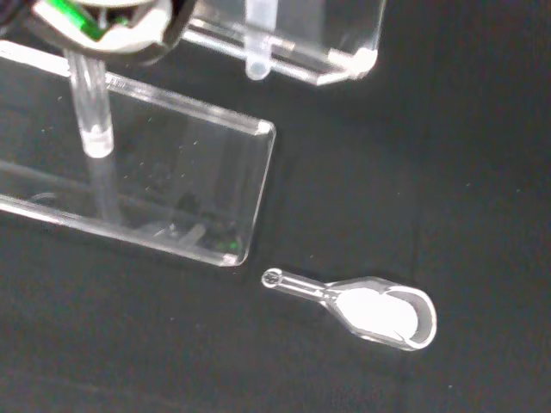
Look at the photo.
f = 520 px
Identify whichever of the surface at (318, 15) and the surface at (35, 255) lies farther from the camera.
surface at (35, 255)

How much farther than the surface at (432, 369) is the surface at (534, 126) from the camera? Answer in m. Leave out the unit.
0.084

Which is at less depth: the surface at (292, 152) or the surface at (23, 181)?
surface at (23, 181)

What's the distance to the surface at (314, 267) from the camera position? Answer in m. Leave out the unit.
0.321

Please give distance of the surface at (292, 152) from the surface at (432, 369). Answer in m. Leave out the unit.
0.159

